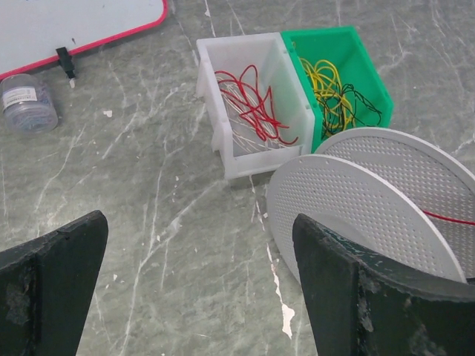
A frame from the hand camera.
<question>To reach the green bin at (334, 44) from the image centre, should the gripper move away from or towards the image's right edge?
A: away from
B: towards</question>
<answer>B</answer>
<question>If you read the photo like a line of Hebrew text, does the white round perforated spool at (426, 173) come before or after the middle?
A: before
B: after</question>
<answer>A</answer>
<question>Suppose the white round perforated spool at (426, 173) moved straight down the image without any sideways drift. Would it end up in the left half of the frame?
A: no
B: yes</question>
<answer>A</answer>
